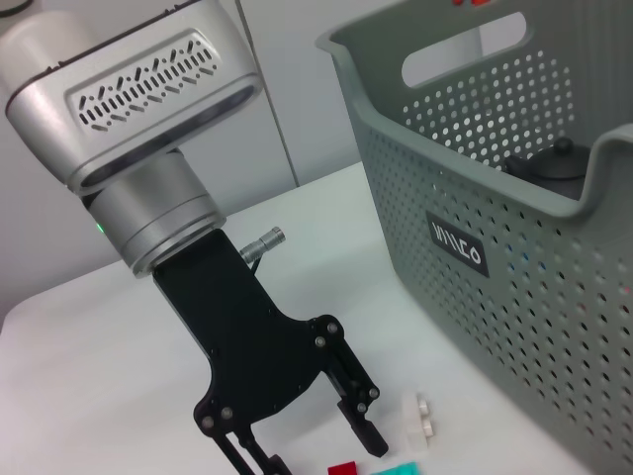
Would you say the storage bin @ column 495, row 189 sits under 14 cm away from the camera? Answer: No.
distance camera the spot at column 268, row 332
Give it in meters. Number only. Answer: 0.305
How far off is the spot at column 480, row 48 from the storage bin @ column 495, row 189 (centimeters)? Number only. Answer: 54.7
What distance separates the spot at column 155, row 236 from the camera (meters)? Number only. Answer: 0.287
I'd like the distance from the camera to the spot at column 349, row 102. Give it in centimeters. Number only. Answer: 38.7
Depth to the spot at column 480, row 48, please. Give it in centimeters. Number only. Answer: 73.3
